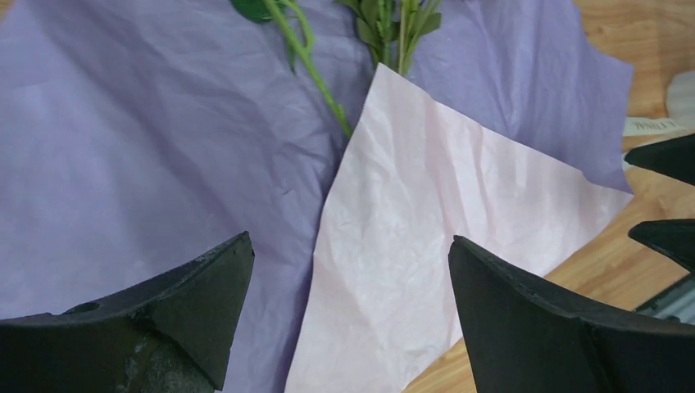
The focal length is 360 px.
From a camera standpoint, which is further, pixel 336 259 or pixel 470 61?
pixel 470 61

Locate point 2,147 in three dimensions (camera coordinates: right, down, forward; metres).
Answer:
(-0.150, -0.022, 0.149)

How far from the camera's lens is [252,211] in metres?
0.22

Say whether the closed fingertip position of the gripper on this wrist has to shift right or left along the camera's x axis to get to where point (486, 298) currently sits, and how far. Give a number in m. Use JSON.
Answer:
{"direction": "right", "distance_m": 0.042}

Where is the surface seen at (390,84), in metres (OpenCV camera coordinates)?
(0.025, -0.080, 0.246)

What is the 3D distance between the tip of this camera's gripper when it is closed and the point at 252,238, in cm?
9.4

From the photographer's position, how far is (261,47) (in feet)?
0.81

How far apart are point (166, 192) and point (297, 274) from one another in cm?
10.0

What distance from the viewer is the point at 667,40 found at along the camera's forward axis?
0.49 m

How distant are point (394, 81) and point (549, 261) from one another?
9.08 inches

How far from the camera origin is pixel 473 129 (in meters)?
0.30

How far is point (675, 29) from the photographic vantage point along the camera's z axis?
19.75 inches

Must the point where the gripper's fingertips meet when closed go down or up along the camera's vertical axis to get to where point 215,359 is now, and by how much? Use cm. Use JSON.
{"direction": "down", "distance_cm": 3.1}

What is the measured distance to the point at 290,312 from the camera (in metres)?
0.24

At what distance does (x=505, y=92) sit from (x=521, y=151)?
0.228 feet

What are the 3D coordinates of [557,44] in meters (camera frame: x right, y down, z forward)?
(0.223, -0.170, 0.383)

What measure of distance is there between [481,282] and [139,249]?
6.27 inches

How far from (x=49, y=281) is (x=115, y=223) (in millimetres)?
35

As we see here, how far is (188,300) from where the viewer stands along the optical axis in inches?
3.52

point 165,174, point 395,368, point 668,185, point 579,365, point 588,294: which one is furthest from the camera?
point 668,185

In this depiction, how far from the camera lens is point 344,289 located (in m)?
0.26

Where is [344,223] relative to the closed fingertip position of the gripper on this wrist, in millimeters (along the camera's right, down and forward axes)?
(-5, 0, 111)

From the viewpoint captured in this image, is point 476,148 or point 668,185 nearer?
point 476,148

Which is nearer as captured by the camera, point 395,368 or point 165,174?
point 165,174

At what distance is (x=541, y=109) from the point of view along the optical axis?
1.244ft

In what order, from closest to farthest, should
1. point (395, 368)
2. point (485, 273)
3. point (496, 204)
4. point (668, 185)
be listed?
point (485, 273) < point (395, 368) < point (496, 204) < point (668, 185)

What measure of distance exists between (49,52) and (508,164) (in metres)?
0.32
